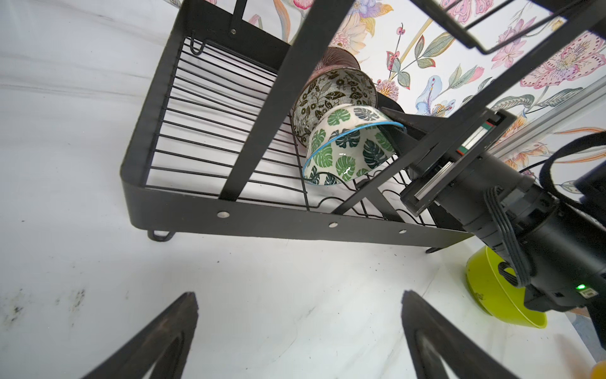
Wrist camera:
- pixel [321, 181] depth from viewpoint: 275mm
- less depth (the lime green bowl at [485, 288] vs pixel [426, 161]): pixel [426, 161]
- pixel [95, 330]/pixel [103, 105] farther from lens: pixel [103, 105]
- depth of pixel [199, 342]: 150mm
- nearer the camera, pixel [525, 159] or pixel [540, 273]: pixel [540, 273]
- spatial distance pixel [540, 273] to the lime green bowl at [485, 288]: 205mm
